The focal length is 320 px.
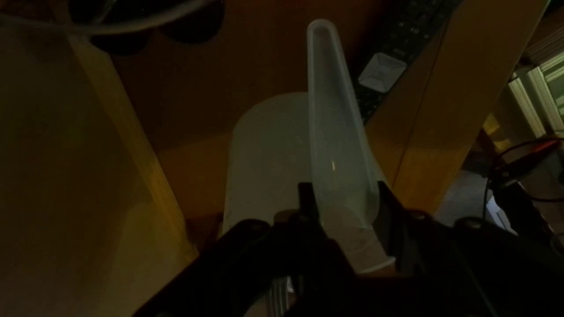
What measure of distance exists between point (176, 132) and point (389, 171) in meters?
0.27

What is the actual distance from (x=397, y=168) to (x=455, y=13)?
19.9 centimetres

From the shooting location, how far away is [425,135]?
38.0cm

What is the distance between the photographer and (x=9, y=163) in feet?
0.63

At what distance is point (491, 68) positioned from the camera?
31.6 cm

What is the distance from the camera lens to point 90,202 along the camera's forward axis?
26.9cm

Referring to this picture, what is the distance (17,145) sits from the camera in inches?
7.85

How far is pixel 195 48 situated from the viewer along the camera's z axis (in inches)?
11.59

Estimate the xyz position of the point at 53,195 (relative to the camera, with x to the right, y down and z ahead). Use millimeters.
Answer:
(-163, 25, 228)

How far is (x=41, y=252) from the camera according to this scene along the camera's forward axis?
217 millimetres

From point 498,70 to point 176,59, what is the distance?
1.021 ft

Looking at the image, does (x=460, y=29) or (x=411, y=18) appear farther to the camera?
(x=460, y=29)

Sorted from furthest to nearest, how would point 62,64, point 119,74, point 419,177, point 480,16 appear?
point 419,177 > point 119,74 > point 480,16 > point 62,64

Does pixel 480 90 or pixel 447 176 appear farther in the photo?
pixel 447 176

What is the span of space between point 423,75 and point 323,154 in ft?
0.67

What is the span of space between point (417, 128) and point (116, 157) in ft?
1.05

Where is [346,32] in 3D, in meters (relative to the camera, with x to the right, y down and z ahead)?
(0.054, -0.112, 0.285)

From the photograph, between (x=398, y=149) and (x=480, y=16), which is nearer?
(x=480, y=16)

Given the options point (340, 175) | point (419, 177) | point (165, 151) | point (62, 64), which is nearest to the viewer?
point (340, 175)

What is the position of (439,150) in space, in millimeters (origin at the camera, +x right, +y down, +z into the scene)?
(191, -12, 399)

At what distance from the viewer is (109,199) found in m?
0.30

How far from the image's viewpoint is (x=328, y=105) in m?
0.18

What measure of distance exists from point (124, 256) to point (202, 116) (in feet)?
0.53
